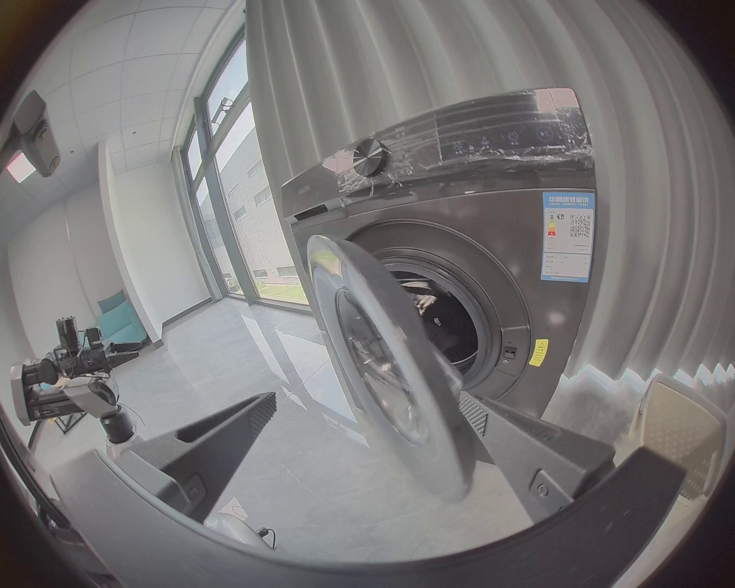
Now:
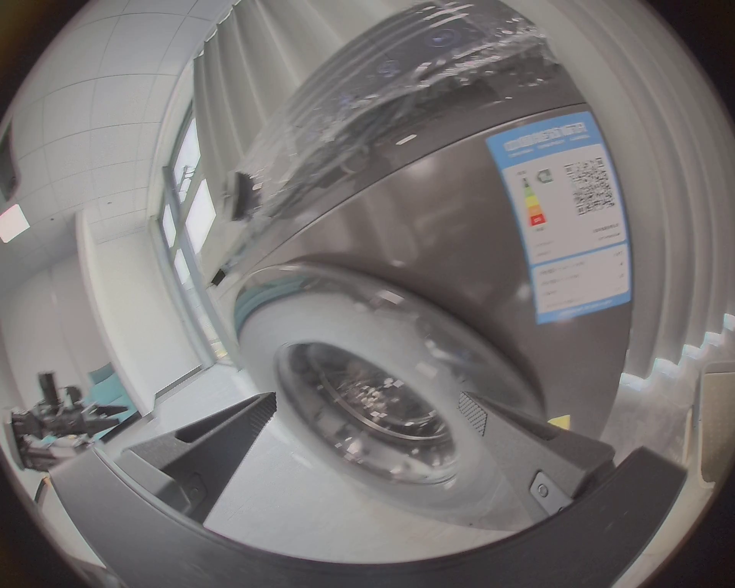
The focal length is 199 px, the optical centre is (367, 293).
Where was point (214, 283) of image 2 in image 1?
[296, 217]
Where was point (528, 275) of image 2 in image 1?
[541, 255]
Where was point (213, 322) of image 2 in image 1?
[231, 255]
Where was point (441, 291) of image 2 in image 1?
[500, 253]
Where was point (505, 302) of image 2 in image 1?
[528, 265]
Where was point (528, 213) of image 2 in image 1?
[548, 229]
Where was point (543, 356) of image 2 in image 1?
[540, 297]
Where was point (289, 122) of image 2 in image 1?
[437, 129]
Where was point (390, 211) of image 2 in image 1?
[488, 208]
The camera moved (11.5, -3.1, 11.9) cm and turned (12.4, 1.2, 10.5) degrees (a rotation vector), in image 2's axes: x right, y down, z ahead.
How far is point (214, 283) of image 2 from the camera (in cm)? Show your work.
In image 1: (296, 217)
Lens distortion: too large to triangulate
Depth by eye ≈ 33.2 cm
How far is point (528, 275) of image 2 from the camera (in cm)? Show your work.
In image 1: (541, 255)
Lens distortion: too large to triangulate
Depth by eye ≈ 9.2 cm
